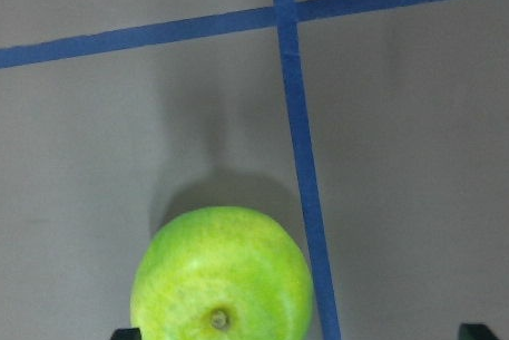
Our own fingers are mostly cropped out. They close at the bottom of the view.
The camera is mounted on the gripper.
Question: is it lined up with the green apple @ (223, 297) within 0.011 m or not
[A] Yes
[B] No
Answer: [B]

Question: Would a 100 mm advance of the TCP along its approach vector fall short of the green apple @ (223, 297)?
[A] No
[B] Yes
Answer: [A]

